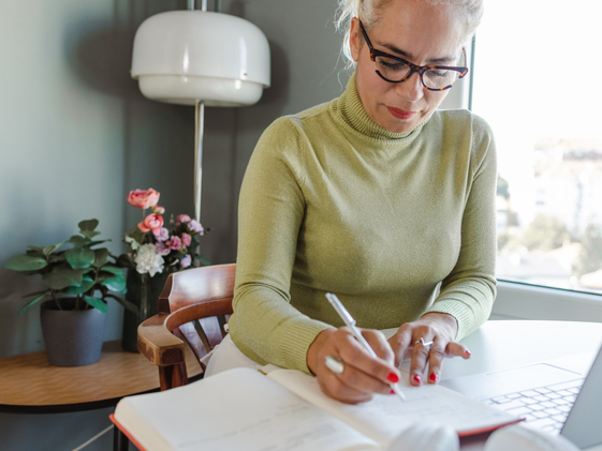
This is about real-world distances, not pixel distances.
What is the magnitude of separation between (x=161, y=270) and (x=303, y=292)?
0.81 m

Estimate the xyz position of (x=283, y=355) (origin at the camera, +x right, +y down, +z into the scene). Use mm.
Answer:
(-22, 170, 788)

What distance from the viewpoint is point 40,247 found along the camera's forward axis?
1.69 metres

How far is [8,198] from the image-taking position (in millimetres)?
1790

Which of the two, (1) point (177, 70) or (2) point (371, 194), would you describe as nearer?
(2) point (371, 194)

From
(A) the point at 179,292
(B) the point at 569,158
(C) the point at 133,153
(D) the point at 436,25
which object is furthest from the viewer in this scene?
(C) the point at 133,153

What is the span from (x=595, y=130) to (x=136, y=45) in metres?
1.42

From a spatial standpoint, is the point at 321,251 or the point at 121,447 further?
the point at 121,447

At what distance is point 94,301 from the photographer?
1.68 m

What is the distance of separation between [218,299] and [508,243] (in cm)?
98

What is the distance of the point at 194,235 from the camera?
197 cm

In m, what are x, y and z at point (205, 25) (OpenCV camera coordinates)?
(-0.30, -0.62, 1.86)

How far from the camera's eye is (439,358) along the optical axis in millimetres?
775

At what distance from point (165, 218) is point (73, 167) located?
499 mm

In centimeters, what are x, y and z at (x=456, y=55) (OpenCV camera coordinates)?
(27, -29, 102)

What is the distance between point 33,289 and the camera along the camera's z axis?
188 cm

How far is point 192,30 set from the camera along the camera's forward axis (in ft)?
6.06

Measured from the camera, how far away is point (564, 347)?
1.01m

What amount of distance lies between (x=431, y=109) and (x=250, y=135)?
1.36m

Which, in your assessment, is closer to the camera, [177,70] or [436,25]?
[436,25]

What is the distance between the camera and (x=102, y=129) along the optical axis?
2.10 meters

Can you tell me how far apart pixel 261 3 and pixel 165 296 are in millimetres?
1432

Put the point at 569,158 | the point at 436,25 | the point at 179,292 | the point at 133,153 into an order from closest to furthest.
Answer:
the point at 436,25 → the point at 179,292 → the point at 569,158 → the point at 133,153
